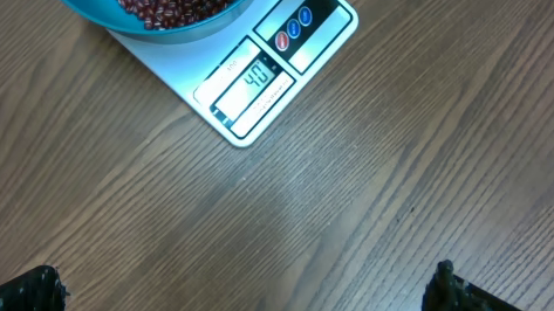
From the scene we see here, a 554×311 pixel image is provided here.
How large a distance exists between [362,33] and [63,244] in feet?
1.03

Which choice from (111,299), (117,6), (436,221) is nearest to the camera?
(117,6)

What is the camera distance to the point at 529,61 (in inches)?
13.64

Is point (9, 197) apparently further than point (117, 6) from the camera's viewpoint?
Yes

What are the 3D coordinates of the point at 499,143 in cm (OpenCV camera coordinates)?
(19.0, -1.1, 33.9)

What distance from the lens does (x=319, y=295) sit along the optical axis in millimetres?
319

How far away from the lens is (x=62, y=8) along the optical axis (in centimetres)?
32.4

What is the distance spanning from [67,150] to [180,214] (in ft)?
0.37

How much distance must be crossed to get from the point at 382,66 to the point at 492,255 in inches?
7.30

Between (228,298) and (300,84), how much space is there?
0.19 meters

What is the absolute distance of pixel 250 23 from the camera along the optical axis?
31.1cm

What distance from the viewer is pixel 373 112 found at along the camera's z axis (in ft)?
1.10

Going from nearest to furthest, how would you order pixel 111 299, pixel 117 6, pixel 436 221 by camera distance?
pixel 117 6 → pixel 111 299 → pixel 436 221

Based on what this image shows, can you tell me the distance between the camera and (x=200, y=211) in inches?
12.49

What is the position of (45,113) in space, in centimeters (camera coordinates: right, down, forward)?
(-20.2, -3.6, 31.5)

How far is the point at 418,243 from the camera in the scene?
1.076 feet

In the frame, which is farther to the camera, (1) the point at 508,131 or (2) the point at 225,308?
(1) the point at 508,131

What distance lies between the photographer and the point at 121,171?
31.6 centimetres

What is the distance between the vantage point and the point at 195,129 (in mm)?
322

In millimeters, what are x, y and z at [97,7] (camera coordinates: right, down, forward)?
(-131, -109, 268)

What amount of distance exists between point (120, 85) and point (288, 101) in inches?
5.78

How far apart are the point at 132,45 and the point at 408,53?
0.23 metres
